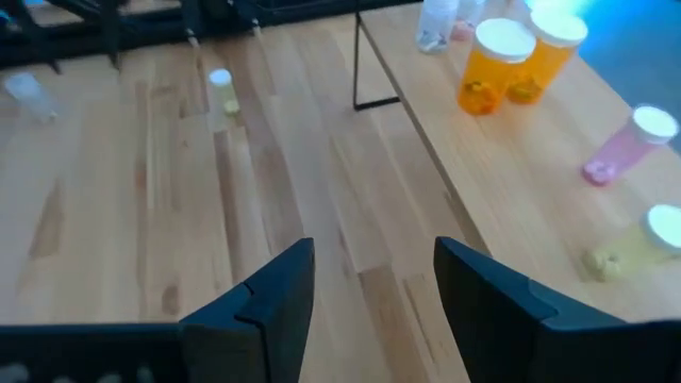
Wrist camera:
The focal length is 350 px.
Query: Which side should the pink bottle at pixel (628, 144) be moved toward, right or left in this photo, to come in line with the gripper?
Result: left
Query: Assume the yellow-green bottle at pixel (638, 239) stays where it is. Does the gripper need to move right to align with it? (Y/N)
Result: Y
Query: would the gripper's fingertips end up short of the yellow-green bottle at pixel (638, 239) after going 6 cm forward? (Y/N)
Result: Y
Query: Which way in the image, up or down, should the robot move the pink bottle at pixel (628, 144) to put it at the yellow-green bottle at pixel (638, 239)?
Result: down
